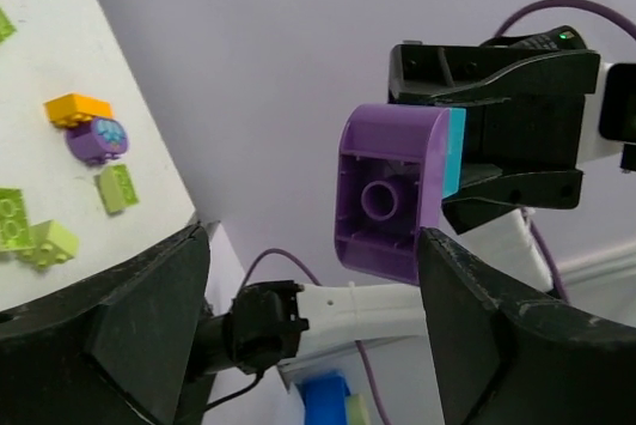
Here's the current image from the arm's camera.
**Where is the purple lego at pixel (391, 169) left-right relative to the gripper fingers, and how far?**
right by 0.03 m

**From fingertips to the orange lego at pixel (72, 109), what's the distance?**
0.39 m

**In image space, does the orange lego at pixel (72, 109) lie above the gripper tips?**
yes

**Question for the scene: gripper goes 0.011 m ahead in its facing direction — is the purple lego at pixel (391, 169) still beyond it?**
yes

